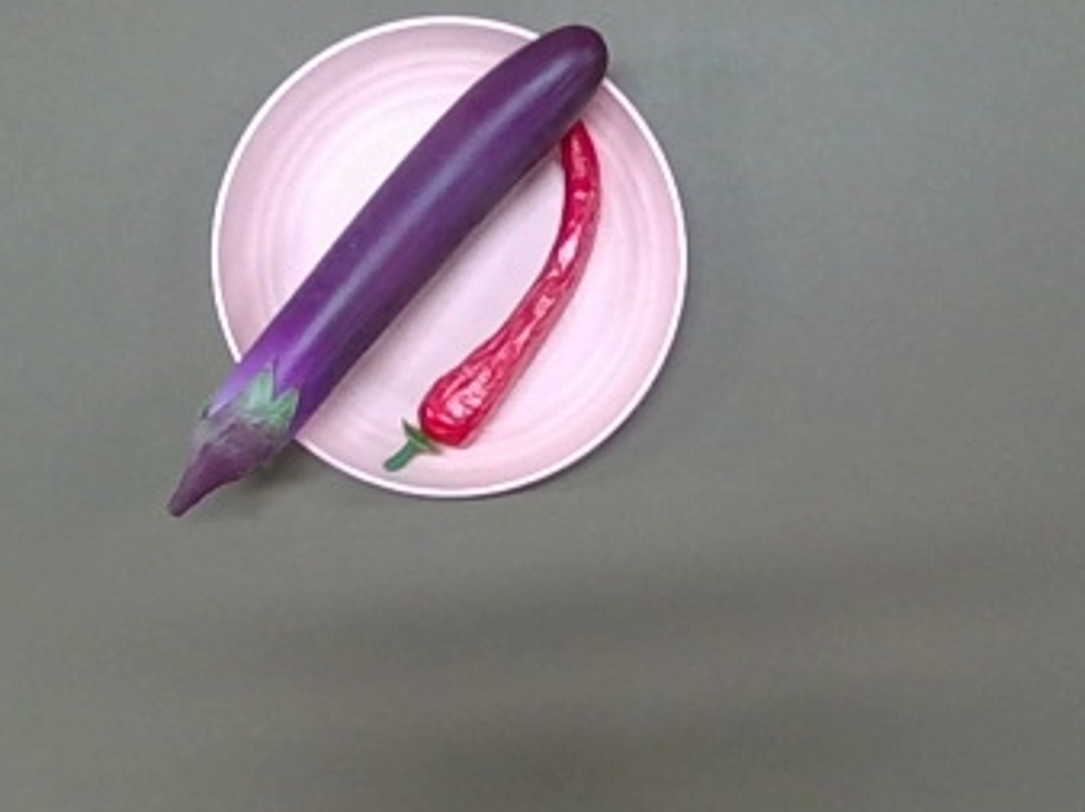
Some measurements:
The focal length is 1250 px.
<question>Would the long purple eggplant located at [418, 242] be too wide to fit between fingers spread 2 centimetres apart? True or false?</question>
<answer>true</answer>
<question>Is the red chili located at [524, 309] to the left or right of the pale pink plate located at [341, 165] in the image?</question>
<answer>right</answer>
<question>Where the pale pink plate located at [341, 165] currently is, that's where the long purple eggplant located at [418, 242] should go; what's the move in the camera's left/right, up/down and forward/back directions? Report lengths in cm.</question>
<answer>4.0 centimetres to the left, then 4.2 centimetres up, then 5.7 centimetres forward</answer>
